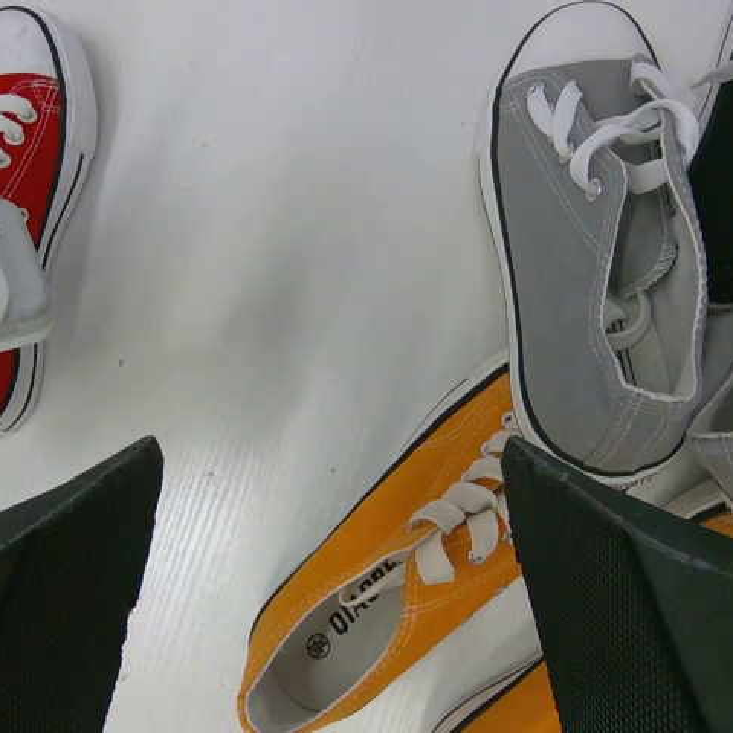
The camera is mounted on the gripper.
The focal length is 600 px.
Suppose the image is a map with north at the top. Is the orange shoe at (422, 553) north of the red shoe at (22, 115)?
no
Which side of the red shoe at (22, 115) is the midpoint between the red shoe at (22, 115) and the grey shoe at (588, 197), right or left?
right
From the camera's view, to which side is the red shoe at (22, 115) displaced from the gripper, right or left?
left
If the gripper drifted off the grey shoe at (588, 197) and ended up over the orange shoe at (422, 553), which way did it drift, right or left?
left
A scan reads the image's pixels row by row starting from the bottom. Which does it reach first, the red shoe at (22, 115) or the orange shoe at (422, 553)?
the orange shoe
